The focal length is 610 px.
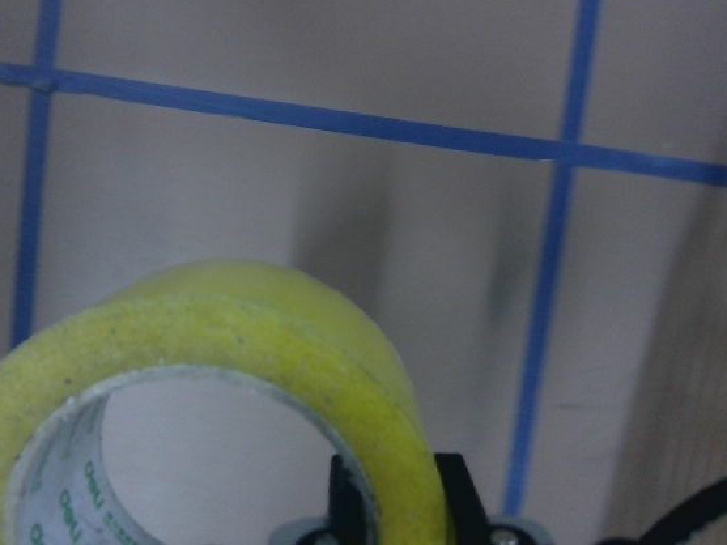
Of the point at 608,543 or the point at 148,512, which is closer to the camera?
the point at 608,543

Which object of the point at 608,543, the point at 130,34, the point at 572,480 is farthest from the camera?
the point at 572,480

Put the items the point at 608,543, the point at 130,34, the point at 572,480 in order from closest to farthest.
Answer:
the point at 608,543
the point at 130,34
the point at 572,480

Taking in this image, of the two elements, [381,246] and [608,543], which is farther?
[381,246]

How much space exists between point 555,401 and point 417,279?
3.49 inches

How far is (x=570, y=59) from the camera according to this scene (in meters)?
0.28

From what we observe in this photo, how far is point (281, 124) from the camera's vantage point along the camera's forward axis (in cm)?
28.0

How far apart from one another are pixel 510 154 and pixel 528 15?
6.3cm

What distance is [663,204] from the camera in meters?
0.29

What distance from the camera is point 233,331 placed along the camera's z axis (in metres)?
0.12

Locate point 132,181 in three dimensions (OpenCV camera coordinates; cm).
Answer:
(-10.7, -4.2, 28.0)

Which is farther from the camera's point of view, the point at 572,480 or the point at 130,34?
the point at 572,480

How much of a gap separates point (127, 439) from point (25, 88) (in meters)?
0.17

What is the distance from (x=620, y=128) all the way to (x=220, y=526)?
26.8 cm

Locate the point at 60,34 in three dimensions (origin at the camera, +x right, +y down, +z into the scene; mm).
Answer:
(-138, -109, 274)

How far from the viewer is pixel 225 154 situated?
0.28 meters

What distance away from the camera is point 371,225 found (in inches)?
11.18

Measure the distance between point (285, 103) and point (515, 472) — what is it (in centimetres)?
20.6

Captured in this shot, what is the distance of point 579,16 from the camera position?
0.28 m

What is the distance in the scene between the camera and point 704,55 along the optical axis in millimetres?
281

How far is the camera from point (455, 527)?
0.416 feet

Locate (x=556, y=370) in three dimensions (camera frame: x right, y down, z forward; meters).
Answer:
(0.092, 0.047, 0.291)

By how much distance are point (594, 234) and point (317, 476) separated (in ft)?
0.57
